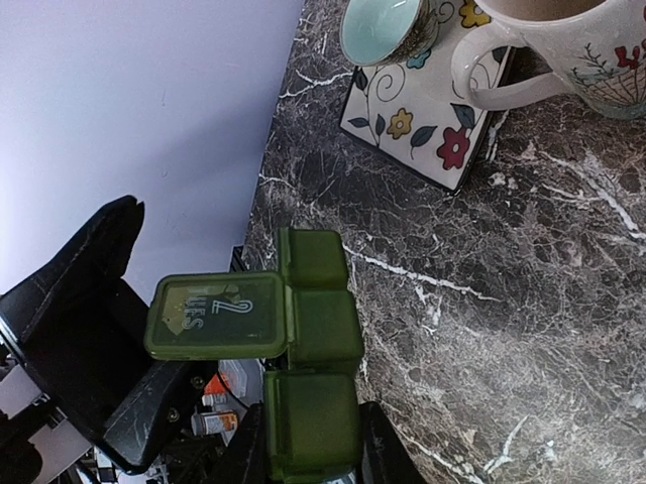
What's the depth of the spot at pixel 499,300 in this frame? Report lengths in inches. It's about 9.7 in away.
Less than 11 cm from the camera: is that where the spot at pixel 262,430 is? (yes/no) yes
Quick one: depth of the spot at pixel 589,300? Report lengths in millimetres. 183 mm from the camera.
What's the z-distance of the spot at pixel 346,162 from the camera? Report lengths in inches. Close to 17.1 in.
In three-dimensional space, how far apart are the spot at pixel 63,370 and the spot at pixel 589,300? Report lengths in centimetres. My estimate is 30.1 cm.
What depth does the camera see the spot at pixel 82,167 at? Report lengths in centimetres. The depth is 56.3 cm.
